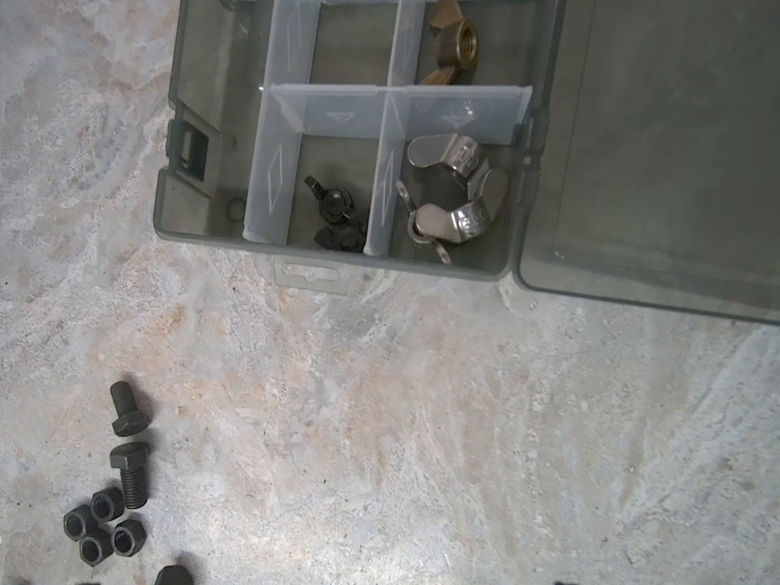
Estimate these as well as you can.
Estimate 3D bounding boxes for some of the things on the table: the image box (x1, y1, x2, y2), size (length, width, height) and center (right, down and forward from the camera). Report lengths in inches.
black hex bolt: [110, 442, 149, 509]; [1.6, 0.7, 1.0]; [-6.9, 4.7, 11.1] in
black hex bolt: [111, 381, 149, 437]; [1.4, 0.8, 0.9]; [-7.2, 3.1, 11.4] in

